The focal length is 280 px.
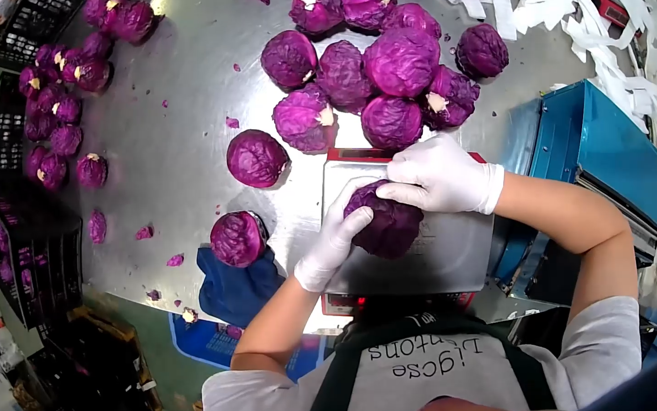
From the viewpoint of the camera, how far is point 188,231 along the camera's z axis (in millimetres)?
579

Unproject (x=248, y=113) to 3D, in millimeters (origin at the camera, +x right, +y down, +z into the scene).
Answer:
(-162, -185, 534)

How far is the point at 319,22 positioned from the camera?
0.434 metres

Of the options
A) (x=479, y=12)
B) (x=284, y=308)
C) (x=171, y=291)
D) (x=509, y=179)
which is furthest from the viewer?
(x=171, y=291)

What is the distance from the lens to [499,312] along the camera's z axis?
0.547m

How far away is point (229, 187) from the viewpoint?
55.8 cm

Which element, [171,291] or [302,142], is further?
[171,291]

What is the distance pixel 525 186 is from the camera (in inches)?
9.60

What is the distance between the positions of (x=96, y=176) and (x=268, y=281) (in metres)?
0.534

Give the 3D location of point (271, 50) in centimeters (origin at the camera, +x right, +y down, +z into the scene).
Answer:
(-9.6, -26.4, 42.1)

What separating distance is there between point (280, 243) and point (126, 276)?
50.1 cm

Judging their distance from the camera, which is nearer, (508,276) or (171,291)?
(508,276)

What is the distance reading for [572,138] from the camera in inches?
14.01

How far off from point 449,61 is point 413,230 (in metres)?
0.406

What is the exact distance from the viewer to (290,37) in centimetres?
42.4

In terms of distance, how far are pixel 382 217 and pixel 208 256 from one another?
1.432 ft

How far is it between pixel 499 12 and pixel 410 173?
53.6 centimetres

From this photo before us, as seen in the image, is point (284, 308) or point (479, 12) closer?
point (284, 308)

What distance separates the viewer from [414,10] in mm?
386

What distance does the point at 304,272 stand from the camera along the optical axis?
0.355 meters

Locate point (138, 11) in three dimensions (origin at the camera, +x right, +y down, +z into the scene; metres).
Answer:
(-0.453, -0.450, 0.431)

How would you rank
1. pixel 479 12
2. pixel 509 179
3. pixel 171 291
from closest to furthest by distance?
pixel 509 179, pixel 479 12, pixel 171 291

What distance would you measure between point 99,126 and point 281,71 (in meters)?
0.588
